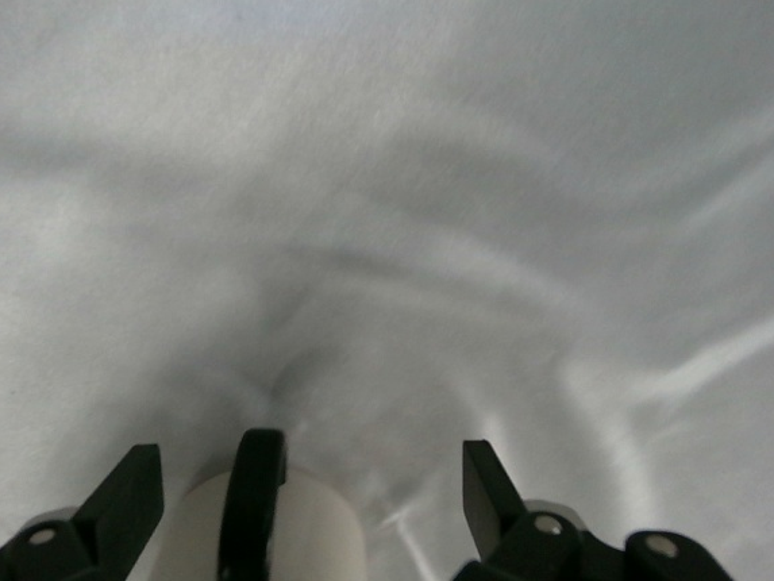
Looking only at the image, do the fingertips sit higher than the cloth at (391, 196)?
no

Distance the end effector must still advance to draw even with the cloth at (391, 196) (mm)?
36 millimeters

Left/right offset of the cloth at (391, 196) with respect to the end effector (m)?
right: 0.027 meters

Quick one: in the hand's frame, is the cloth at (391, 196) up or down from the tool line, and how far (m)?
up: 0.079 meters

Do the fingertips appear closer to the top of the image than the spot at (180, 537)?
yes

